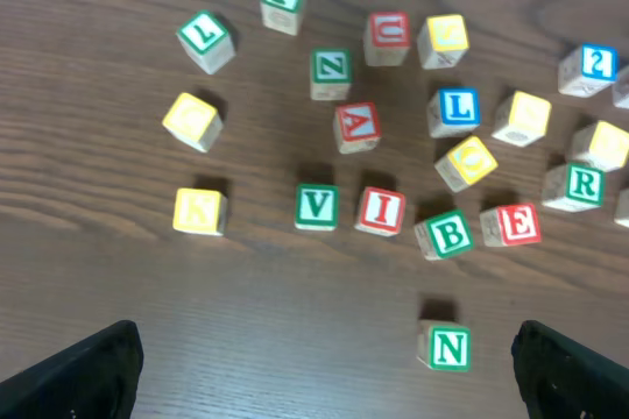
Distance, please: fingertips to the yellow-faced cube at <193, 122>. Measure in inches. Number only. 9.1
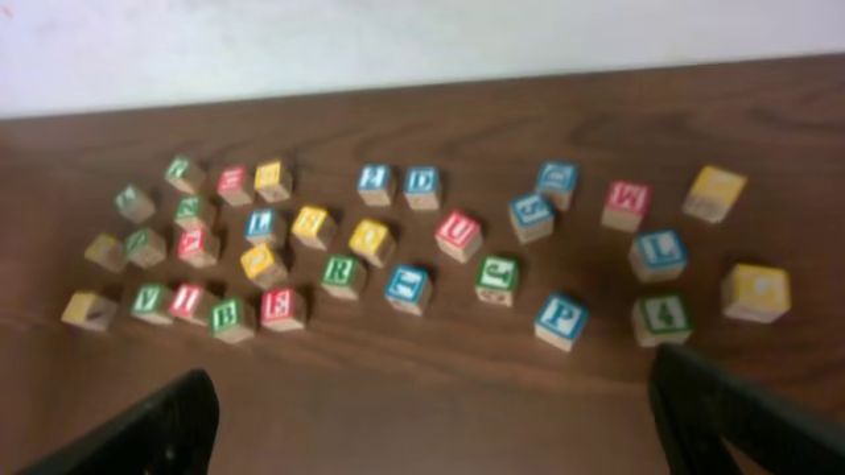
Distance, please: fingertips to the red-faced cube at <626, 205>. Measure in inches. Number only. 12.7
